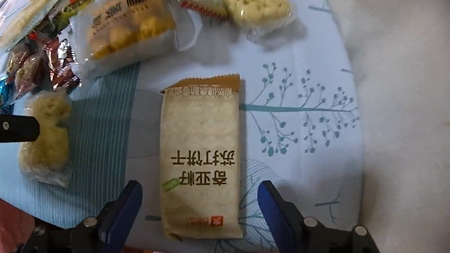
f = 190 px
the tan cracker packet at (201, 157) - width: 6.1 centimetres
